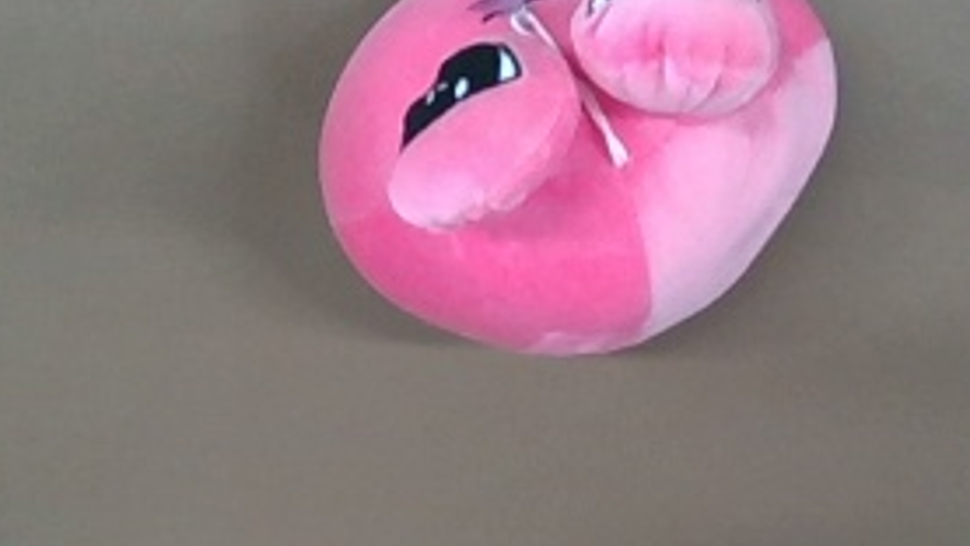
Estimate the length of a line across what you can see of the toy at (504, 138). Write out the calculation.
Physical span ≈ 17.1 cm
Edges: (323, 138), (824, 138)
Apparent span = 824 - 323 = 501 px
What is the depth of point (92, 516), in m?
0.611
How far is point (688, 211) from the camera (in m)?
0.423
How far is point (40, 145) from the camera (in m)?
0.553
